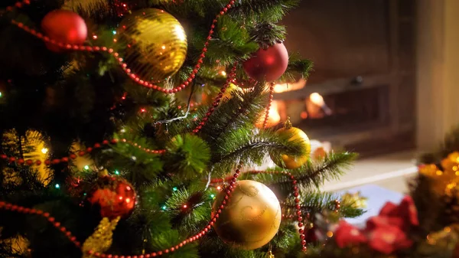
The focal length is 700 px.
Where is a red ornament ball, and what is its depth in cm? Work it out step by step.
Position in the image: (113, 197)
Edge pixels: (92, 187), (133, 207)
Size in pixels = √((133 − 92)² + (207 − 187)²) = 46 px
Physical size ≈ 6.4 cm
Distance = focal length × physical size ÷ size in pixels = 700 × 6.4 ÷ 46 = 97.4 cm
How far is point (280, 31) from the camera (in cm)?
109.3
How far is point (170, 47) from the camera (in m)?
0.99
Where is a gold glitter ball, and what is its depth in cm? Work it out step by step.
Position in the image: (152, 44)
Edge pixels: (135, 11), (170, 75)
Size in pixels = √((170 − 135)² + (75 − 11)²) = 73 px
Physical size ≈ 10.2 cm
Distance = focal length × physical size ÷ size in pixels = 700 × 10.2 ÷ 73 = 97.8 cm
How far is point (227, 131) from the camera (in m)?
1.08
